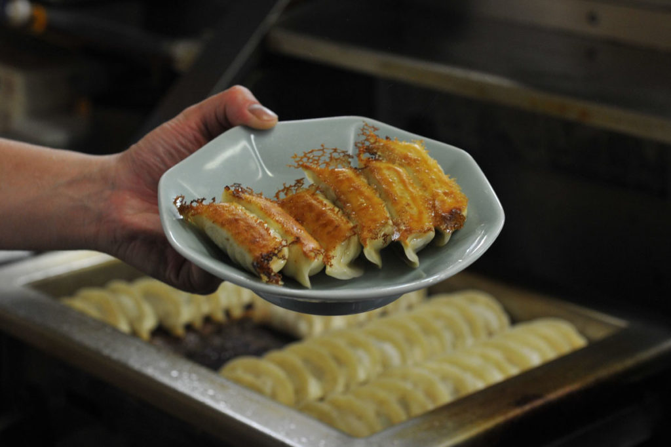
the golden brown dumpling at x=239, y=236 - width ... 3 cm.
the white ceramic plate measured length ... 21 cm.
